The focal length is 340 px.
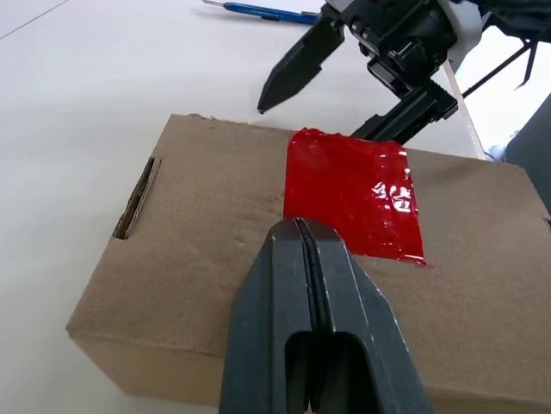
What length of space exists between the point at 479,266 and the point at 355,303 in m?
0.068

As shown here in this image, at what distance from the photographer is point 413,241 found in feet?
0.361

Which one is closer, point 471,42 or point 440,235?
point 440,235

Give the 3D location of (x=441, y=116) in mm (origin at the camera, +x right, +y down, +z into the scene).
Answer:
(86, -47, 173)

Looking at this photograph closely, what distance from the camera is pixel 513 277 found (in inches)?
4.16

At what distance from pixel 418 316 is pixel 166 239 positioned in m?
0.075

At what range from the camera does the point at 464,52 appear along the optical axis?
171 millimetres

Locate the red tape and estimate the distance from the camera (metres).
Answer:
(353, 194), 0.120 metres

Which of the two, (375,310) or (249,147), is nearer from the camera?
(375,310)

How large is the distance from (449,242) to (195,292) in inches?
3.29

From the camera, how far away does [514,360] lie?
0.289ft

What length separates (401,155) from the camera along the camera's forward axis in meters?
0.136

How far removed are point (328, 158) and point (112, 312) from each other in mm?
89

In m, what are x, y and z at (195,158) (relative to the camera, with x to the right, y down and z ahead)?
(-0.029, -0.018, 0.124)

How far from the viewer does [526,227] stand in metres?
0.121

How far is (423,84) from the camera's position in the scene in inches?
6.82

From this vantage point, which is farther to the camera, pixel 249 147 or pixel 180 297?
pixel 249 147

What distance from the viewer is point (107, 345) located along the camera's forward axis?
80 mm
